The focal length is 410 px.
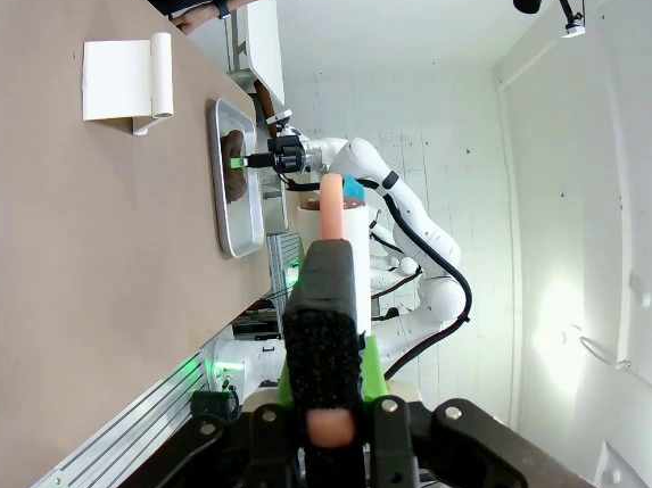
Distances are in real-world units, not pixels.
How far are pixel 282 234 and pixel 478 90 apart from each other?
2.759m

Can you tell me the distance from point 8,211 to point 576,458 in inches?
137.11

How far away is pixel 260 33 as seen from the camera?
143.3cm

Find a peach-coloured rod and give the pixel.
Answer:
(332, 208)

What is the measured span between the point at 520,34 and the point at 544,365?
9.379 ft

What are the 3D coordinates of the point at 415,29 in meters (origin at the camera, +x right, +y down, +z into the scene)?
(0.726, -1.741, 2.971)

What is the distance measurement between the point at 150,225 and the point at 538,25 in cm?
320.7

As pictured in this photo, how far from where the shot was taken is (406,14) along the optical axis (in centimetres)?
273.7

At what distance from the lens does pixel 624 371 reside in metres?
1.936

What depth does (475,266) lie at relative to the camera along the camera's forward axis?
406.1 centimetres

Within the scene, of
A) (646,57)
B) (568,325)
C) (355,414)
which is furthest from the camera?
(568,325)

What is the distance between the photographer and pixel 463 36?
305.1cm

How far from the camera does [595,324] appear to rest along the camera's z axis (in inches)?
91.52

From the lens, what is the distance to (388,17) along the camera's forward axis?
2815 millimetres

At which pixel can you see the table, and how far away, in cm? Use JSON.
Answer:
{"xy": [41, 250], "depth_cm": 33.4}

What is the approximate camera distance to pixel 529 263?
3551mm

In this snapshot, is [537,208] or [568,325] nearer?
[568,325]

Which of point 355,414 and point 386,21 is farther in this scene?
point 386,21

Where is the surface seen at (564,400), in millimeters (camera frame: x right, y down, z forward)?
(1925, 1240, 2752)
